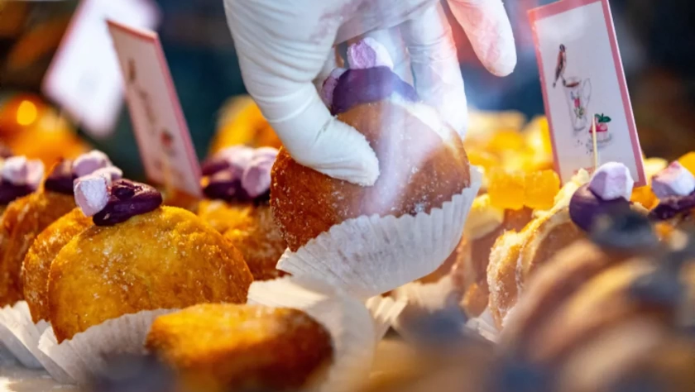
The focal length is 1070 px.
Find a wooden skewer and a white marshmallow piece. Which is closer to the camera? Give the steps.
Wooden skewer: at (595, 143), depth ≈ 46.7 cm
White marshmallow piece: at (612, 182), depth ≈ 41.6 cm
Compare the depths: 41.6 < 46.7
Answer: white marshmallow piece
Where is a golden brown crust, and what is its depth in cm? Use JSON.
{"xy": [142, 270], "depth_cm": 46.1}
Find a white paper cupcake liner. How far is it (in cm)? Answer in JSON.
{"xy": [383, 247], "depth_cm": 42.8}
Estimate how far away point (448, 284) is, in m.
0.481
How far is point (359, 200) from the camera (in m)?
0.423
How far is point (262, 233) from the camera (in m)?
0.529
